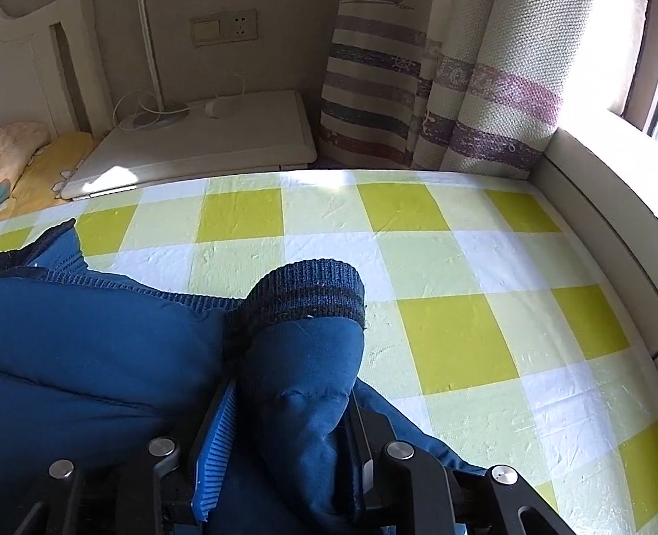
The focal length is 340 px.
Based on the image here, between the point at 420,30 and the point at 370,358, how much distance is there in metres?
0.558

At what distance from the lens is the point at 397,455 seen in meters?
0.071

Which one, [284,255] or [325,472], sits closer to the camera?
[325,472]

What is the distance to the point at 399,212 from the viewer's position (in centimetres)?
23.2

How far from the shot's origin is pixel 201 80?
77.0 cm

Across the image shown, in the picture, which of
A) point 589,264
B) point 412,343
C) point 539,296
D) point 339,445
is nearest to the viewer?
point 339,445

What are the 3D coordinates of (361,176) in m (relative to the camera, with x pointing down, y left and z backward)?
(-0.072, -0.026, -0.262)

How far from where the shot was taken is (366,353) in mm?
155

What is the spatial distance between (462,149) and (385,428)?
26.3 cm

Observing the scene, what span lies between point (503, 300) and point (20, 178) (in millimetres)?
1004

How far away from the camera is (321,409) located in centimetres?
8.8

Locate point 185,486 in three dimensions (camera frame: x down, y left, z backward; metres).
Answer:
(0.046, 0.030, -0.058)

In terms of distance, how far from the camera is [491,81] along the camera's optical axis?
222mm

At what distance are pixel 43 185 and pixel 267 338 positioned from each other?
80.8 centimetres

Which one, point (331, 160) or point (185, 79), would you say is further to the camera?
point (185, 79)

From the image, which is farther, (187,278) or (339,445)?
(187,278)

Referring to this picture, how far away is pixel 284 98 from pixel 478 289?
2.537ft

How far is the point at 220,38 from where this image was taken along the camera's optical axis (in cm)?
70.1

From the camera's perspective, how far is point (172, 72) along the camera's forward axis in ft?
2.399

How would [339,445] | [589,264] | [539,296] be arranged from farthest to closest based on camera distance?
[589,264] > [539,296] > [339,445]

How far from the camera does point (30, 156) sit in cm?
63.3

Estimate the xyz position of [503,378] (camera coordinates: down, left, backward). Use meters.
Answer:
(0.052, -0.087, -0.147)

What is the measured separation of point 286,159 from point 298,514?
567mm
